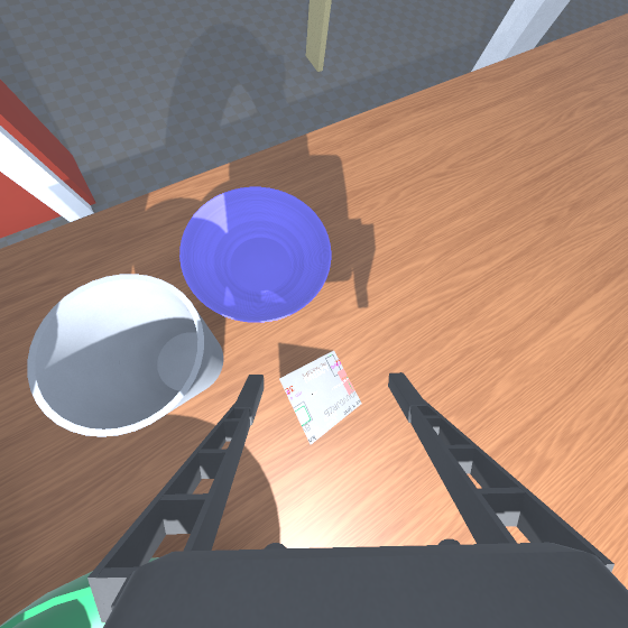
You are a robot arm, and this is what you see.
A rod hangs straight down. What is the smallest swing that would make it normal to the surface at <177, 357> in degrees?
0
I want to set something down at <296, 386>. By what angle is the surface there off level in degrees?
29
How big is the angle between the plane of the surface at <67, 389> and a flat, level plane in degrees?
83
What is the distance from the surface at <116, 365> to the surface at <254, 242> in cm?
14.0
